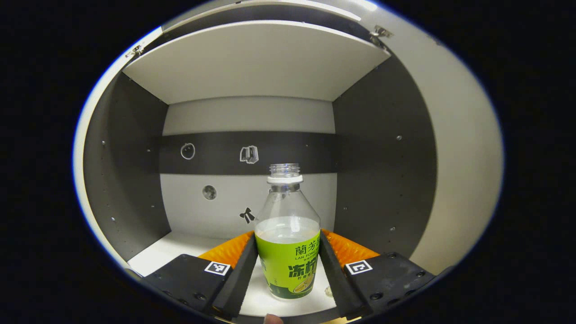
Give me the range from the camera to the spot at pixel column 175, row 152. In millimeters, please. 294 mm
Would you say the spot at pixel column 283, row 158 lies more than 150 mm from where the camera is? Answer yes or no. yes
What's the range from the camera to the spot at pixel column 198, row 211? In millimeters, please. 305 mm
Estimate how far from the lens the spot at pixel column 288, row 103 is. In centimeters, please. 34.8 cm
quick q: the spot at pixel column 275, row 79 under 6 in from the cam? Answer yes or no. no
